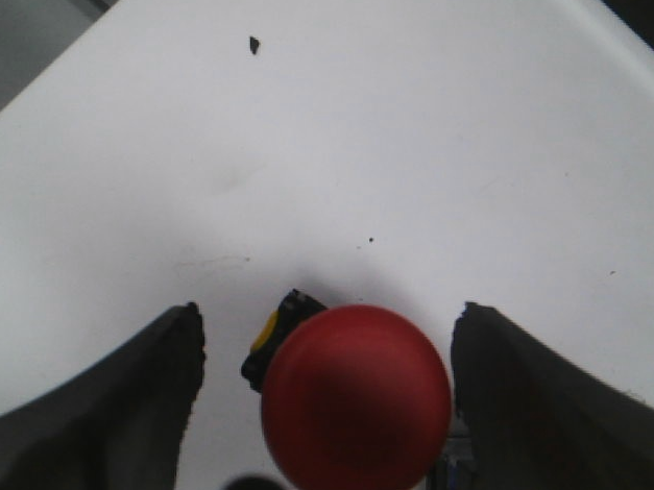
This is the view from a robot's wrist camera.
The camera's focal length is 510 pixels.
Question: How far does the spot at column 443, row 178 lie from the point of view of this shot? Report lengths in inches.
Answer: Roughly 7.4 inches.

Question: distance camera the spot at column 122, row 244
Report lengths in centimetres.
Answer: Roughly 16.8 centimetres.

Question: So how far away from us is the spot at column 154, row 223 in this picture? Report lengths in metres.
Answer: Roughly 0.170 metres.

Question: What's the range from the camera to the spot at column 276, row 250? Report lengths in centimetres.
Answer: Roughly 17.6 centimetres.

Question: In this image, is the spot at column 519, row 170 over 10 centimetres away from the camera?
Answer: Yes.

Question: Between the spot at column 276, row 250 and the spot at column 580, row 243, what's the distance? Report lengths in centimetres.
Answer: Roughly 11.5 centimetres.

